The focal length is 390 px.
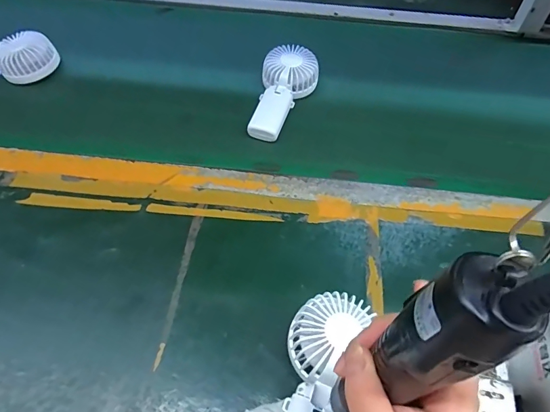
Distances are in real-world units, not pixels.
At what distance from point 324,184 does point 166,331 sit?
262mm

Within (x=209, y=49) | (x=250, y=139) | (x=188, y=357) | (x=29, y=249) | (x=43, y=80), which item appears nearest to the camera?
(x=188, y=357)

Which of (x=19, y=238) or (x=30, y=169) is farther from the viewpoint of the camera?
(x=30, y=169)

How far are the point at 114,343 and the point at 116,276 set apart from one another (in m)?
0.07

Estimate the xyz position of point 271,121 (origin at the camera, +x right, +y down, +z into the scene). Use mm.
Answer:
(-4, -120, 552)

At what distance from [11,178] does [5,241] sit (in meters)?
0.10

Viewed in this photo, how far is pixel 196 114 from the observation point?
551mm

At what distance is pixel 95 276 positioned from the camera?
0.42m

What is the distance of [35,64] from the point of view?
59.5cm

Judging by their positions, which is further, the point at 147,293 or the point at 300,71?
the point at 300,71

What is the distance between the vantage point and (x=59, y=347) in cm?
38.4

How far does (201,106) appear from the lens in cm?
54.7

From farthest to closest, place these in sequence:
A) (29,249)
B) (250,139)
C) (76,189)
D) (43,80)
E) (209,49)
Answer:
(209,49) → (43,80) → (250,139) → (76,189) → (29,249)

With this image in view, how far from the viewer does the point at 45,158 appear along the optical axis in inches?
20.54

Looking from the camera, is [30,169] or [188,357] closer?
[188,357]

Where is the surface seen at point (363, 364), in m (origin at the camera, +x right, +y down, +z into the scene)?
(0.048, 0.087, 0.212)

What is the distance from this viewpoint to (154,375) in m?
0.37

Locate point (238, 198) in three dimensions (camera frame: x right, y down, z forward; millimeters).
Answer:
(-47, -10, 490)

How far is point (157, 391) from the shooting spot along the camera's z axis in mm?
364

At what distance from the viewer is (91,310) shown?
1.327ft

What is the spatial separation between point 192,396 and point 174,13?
643mm

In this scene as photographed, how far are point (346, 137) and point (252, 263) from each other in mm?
258

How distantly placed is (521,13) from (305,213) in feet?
1.90
